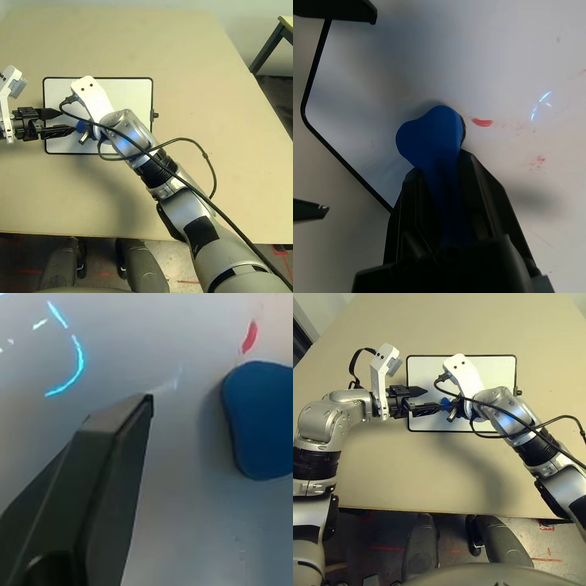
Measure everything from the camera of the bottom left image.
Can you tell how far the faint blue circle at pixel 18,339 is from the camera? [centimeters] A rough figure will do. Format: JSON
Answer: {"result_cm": 16}
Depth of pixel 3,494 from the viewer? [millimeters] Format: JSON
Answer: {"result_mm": 162}
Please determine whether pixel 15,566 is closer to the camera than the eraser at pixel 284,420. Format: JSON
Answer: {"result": true}
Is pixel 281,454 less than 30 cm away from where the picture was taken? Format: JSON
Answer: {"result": true}
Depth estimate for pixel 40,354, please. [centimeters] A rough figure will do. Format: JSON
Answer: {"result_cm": 17}
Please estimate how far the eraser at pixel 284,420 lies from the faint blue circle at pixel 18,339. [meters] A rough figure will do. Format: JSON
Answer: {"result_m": 0.09}
